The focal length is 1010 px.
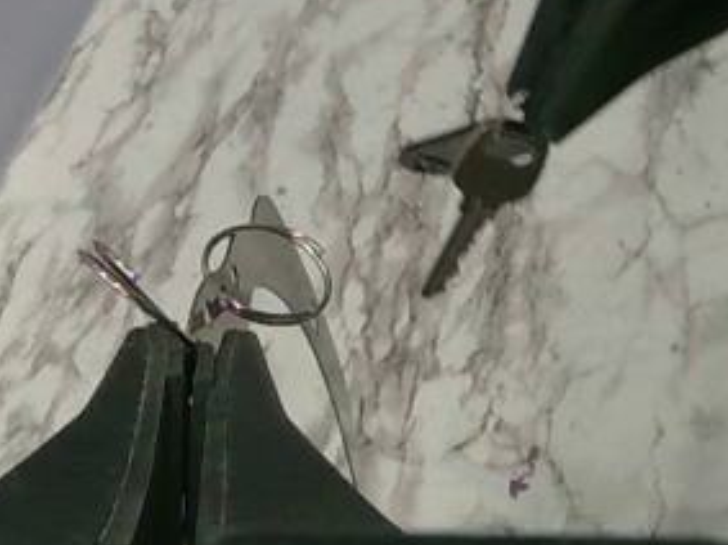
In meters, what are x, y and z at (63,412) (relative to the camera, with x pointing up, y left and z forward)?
(-0.088, 0.190, 0.623)

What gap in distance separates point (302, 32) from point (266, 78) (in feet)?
0.134

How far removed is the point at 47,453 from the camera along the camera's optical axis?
9.3cm

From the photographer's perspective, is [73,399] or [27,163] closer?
[73,399]

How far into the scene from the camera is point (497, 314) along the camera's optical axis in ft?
1.670

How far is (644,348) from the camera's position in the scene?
46.6 cm

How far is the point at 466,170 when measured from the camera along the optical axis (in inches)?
10.24

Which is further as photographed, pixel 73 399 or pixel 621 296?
pixel 73 399

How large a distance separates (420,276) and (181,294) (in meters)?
0.164

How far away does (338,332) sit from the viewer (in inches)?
21.70

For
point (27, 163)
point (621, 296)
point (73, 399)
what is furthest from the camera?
point (27, 163)

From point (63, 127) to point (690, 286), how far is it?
1.643 feet

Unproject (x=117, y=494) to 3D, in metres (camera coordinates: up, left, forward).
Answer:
(-0.019, 0.021, 0.084)

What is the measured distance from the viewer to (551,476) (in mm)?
459

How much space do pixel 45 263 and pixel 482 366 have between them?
0.352m

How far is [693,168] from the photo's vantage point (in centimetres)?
49.6

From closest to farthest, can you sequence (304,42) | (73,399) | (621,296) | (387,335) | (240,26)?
(621,296), (387,335), (73,399), (304,42), (240,26)

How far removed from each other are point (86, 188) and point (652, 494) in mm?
454

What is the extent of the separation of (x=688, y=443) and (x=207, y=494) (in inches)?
15.18

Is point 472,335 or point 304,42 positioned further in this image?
point 304,42

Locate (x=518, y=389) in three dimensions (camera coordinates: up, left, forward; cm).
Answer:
(-5.4, -7.1, 48.6)

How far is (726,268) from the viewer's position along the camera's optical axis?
0.465m

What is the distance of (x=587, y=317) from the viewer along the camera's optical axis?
48.6 cm
